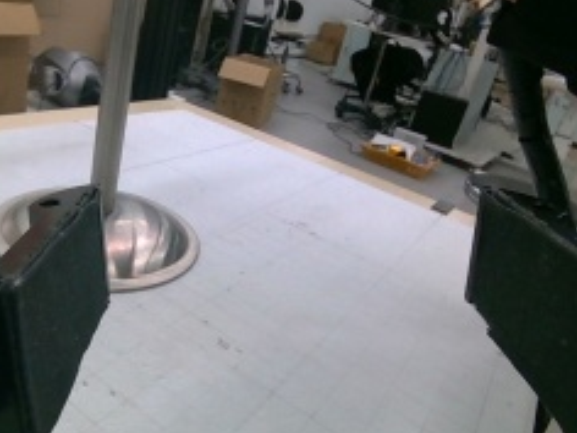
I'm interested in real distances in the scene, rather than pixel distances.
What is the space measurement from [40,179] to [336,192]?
12.06 inches

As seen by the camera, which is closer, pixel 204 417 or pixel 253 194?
pixel 204 417

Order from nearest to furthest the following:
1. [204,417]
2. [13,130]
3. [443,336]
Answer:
[204,417]
[443,336]
[13,130]

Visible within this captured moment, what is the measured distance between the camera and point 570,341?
0.081 metres

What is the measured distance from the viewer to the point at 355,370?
32.0 centimetres

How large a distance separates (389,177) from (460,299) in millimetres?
2427

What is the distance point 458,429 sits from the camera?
0.984 feet

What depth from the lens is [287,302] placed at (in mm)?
365

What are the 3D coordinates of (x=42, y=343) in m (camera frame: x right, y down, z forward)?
(-0.034, 0.018, 0.071)

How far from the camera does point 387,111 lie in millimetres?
3680

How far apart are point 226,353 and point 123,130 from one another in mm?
160

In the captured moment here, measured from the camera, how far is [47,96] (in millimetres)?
2403

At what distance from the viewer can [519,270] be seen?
3.66 inches

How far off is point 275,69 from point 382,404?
2916mm

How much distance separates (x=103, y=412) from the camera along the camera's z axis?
23.9cm

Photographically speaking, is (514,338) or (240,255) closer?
(514,338)

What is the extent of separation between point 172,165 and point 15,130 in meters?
0.162

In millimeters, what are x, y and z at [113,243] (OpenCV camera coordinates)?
(-121, 19, 358)

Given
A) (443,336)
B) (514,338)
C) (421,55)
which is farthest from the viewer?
(421,55)

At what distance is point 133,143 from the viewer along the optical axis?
562 millimetres

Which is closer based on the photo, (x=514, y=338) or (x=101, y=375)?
(x=514, y=338)

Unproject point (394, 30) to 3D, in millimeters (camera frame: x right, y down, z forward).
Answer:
(738, -1306, 3747)

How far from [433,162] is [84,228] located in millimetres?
3163
